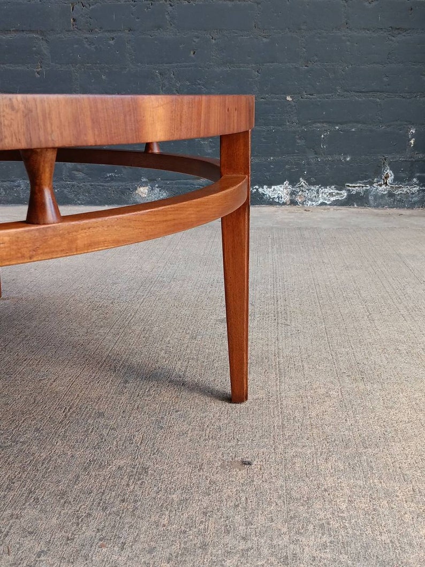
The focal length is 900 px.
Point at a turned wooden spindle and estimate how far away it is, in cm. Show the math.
Position in the image: (41, 186)
Endpoints: (38, 149), (44, 224)
Size in pixels = √((44 − 38)² + (224 − 149)²) = 75 px
Real size ≈ 8.5 cm
Distance = focal length × real size / size in pixels = 900 × 8.5 / 75 = 102.0 cm
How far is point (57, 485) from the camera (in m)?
1.160
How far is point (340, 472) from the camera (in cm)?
117.7
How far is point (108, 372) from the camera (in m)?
1.372
